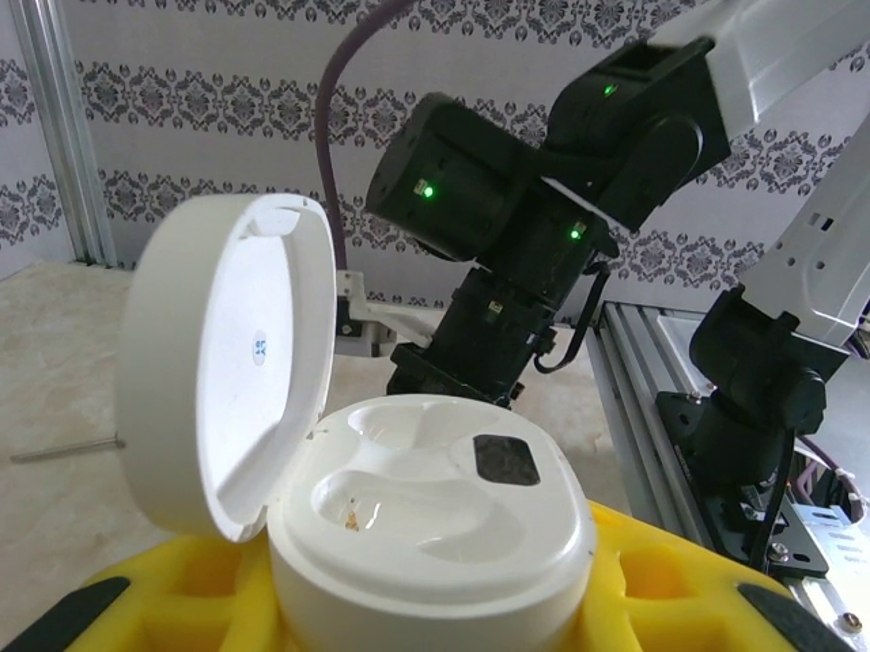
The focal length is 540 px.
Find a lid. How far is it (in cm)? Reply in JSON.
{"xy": [227, 329], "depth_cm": 7.0}
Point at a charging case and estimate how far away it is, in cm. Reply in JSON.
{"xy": [427, 519], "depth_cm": 6.4}
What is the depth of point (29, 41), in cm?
62.6
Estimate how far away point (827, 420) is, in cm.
52.3
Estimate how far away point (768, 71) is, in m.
0.25
